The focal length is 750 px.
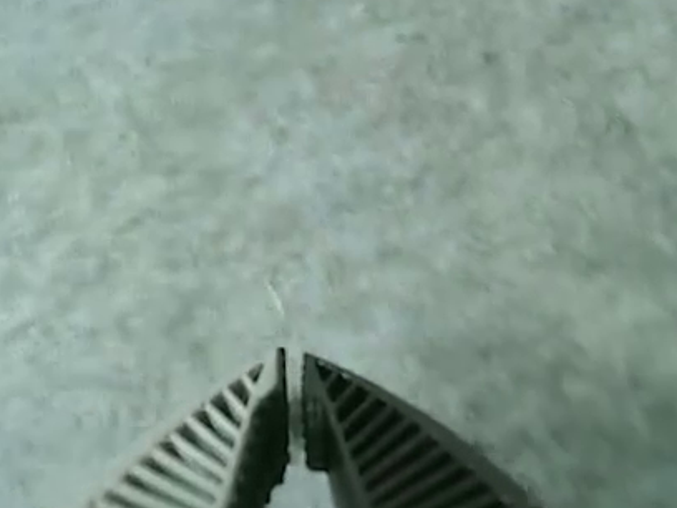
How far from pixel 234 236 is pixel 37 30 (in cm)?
14.4

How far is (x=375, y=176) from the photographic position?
0.222m

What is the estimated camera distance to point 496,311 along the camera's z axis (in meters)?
0.190

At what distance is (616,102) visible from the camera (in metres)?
0.212

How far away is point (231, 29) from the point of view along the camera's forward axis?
0.273m

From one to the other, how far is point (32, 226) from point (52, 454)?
0.265ft

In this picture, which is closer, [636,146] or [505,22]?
[636,146]

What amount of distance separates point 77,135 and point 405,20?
4.76 inches

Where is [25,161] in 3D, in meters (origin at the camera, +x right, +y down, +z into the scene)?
(-0.109, -0.032, 0.266)

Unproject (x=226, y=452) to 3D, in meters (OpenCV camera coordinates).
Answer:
(-0.015, 0.026, 0.100)

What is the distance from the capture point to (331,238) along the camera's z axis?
215 millimetres

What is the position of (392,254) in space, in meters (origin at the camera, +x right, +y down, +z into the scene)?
(0.015, 0.000, 0.207)

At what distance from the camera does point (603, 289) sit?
0.608 ft

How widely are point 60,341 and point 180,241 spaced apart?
0.146 feet

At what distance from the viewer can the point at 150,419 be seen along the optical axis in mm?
202

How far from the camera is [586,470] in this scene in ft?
0.544

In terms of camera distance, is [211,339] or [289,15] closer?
[211,339]

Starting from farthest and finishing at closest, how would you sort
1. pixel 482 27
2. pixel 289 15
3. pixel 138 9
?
pixel 138 9
pixel 289 15
pixel 482 27

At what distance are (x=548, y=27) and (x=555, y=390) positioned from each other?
11.9 cm

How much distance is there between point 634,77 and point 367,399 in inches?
5.90

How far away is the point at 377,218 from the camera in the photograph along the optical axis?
0.215 m

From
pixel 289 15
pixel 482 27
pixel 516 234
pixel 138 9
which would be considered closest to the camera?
pixel 516 234

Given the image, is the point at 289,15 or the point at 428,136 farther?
the point at 289,15
